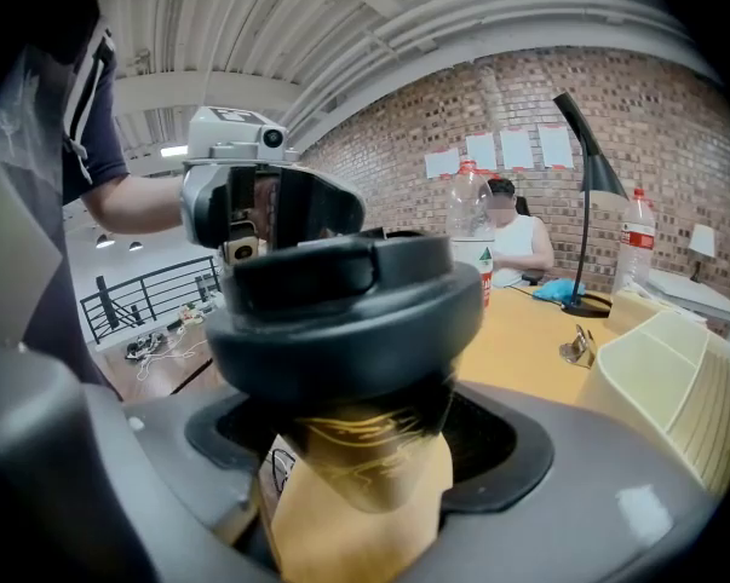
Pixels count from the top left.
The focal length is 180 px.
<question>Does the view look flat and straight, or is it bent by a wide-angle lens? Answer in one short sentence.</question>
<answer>The view is bent by a wide-angle, fisheye-style lens, with dark corners.</answer>
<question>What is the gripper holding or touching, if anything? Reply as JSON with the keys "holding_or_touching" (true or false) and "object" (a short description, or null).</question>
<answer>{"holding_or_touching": true, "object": "cup with a black lid"}</answer>
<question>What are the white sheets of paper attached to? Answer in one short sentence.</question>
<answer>The white sheets of paper are on the brick wall.</answer>
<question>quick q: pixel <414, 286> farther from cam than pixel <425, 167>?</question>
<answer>no</answer>
